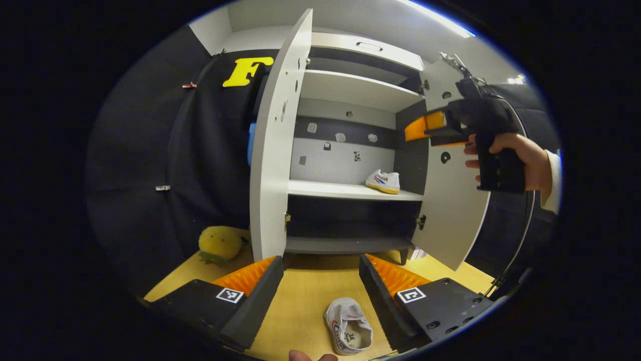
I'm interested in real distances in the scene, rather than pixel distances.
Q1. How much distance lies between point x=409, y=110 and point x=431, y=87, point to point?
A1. 18.7 cm

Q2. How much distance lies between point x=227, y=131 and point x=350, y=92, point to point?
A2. 69.0 cm

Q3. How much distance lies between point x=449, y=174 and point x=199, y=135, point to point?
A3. 116.0 cm

